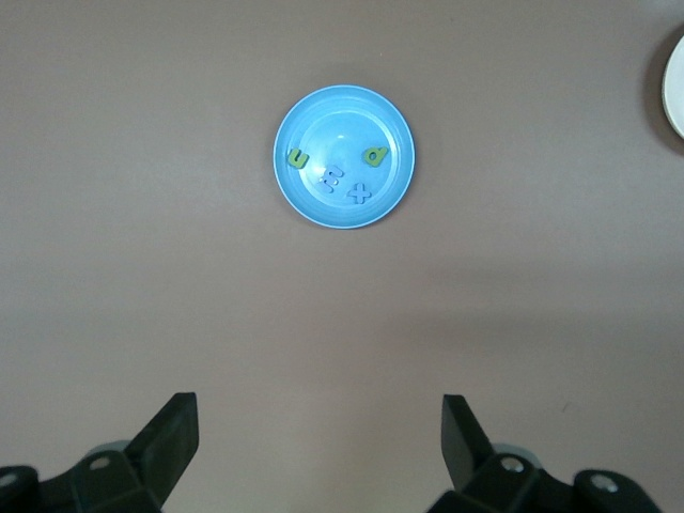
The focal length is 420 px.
Input: Not the length, the width: how wide is the blue plate at (343, 150) in millimeters? Tell me briefly.
Output: 198 millimetres or so.
Input: I'd like the distance from the camera to the blue plate at (343, 150). Use millimeters. Tell me briefly.
Output: Depth: 600 millimetres.
Input: Let me know the depth of the small green letter at (374, 155). Use millimeters. Tell me briefly.
Output: Somewhere near 597 millimetres.
Input: What's the spatial distance between the small green letter at (374, 155) and the blue plate at (343, 150) in millimeters? Tell me briefly.
Output: Roughly 46 millimetres.
